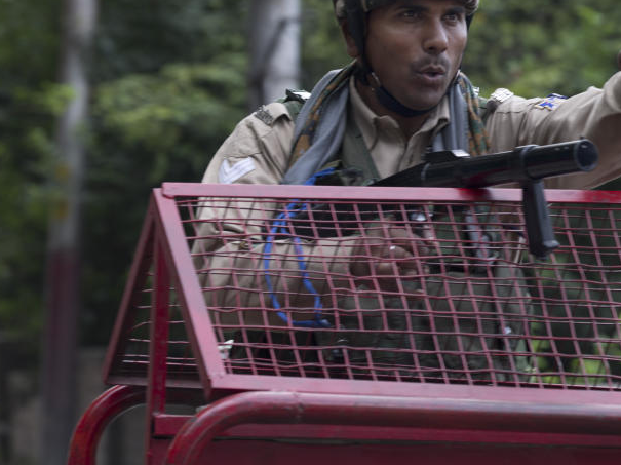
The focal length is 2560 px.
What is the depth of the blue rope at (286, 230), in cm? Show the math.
Edge pixels: (317, 172), (312, 329)
Actual span ~ 29.3 cm
Span in the image = sqrt((317 - 312)**2 + (329 - 172)**2) = 157 px
Depth = focal length * actual span / span in the image = 2560 * 29.3 / 157 = 477.8 cm
